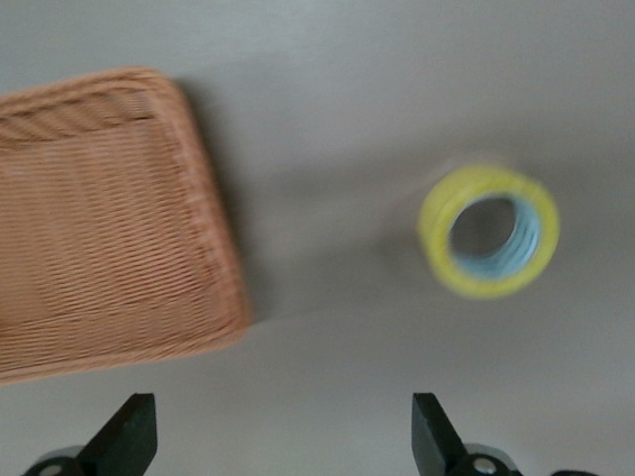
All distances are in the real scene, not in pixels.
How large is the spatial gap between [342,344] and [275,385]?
84mm

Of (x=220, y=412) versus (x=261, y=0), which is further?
(x=220, y=412)

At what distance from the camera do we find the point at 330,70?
360 millimetres

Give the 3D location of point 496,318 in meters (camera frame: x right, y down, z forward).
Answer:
(0.173, 0.078, 0.423)

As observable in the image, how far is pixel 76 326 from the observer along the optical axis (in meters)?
0.415

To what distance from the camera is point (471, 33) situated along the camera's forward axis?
0.349 m

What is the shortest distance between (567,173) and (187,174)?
1.056 ft

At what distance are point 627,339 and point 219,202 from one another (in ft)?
1.359

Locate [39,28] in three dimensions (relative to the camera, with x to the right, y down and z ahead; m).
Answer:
(-0.229, -0.173, 0.354)

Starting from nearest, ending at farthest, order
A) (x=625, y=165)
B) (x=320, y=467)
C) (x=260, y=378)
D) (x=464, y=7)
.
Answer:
1. (x=464, y=7)
2. (x=625, y=165)
3. (x=260, y=378)
4. (x=320, y=467)

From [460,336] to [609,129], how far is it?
8.87 inches

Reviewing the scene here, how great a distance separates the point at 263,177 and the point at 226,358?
19.1cm

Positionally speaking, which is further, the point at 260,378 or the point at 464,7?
the point at 260,378

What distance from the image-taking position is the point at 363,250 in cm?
40.6

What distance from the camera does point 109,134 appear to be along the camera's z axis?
0.374 m

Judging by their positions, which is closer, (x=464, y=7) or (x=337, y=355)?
(x=464, y=7)

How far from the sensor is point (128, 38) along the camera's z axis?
35.5cm

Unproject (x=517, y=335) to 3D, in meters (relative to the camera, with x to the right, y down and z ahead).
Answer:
(0.196, 0.096, 0.428)

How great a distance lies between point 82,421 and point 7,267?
0.612 ft

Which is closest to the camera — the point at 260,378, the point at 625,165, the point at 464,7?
the point at 464,7

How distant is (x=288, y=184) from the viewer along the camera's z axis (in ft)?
1.273

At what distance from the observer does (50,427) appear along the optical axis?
475 millimetres

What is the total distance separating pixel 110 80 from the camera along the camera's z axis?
0.997 ft
